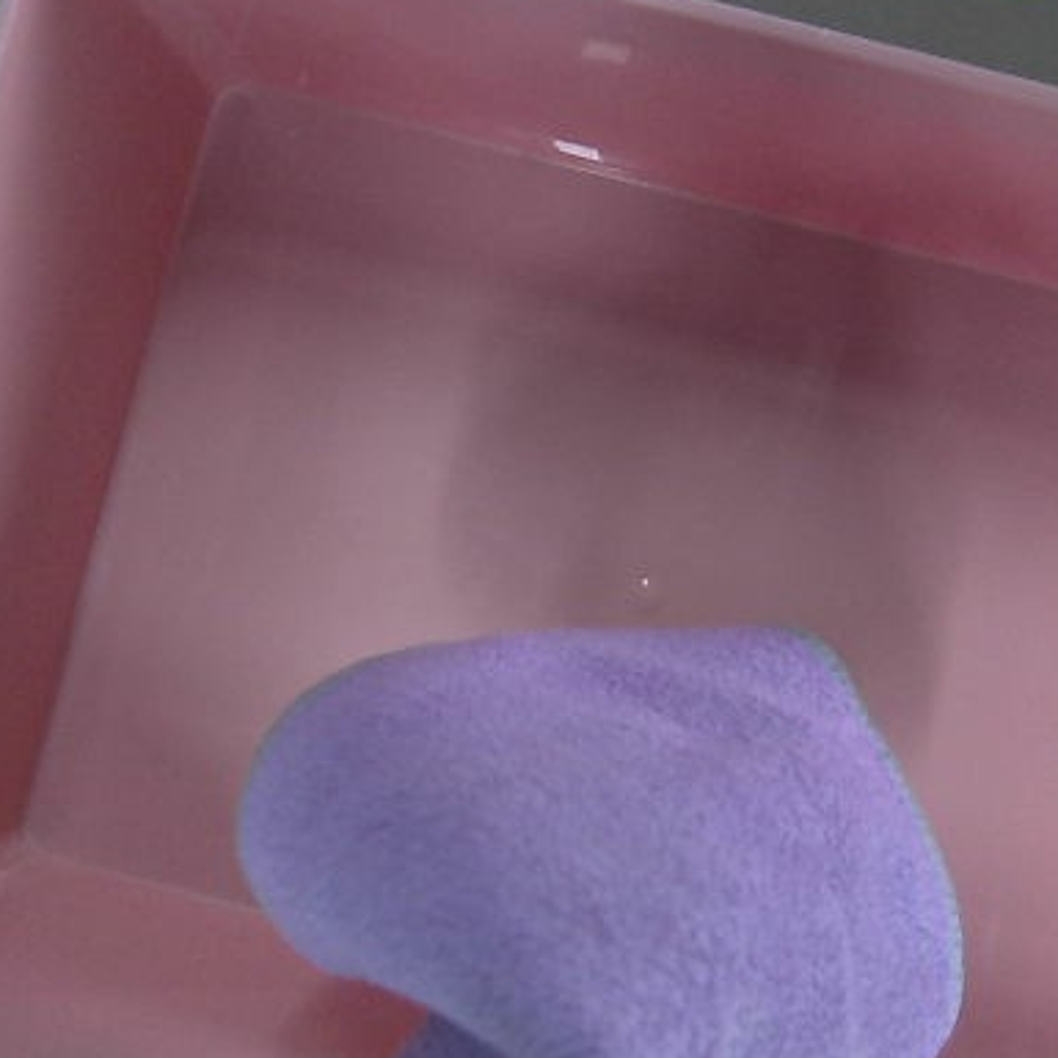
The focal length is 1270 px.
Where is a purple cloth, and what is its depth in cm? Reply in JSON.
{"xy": [648, 866], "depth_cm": 19.8}
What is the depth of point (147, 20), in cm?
30.8
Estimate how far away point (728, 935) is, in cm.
19.2
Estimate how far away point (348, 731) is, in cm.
22.5
